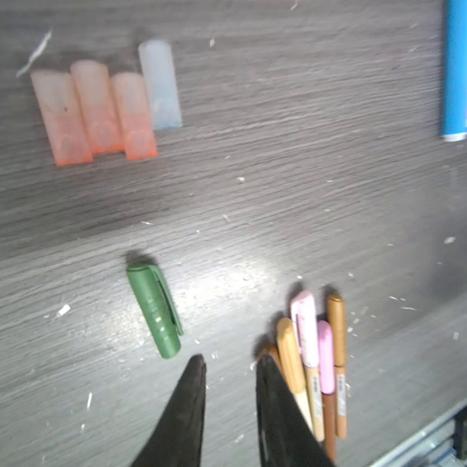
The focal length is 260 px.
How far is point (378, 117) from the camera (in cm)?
19.1
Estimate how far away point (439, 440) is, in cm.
32.0
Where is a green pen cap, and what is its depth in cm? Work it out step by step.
Position in the image: (146, 276)
Opposite edges: (140, 263), (177, 352)
Span in the image = sqrt((177 - 140)^2 + (352 - 263)^2) = 96 px
Physical span: about 5.7 cm
Depth = focal length * physical span / span in the image = 260 * 5.7 / 96 = 15.4 cm
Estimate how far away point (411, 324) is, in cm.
25.5
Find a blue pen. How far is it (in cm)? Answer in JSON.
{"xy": [459, 18], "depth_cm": 18.8}
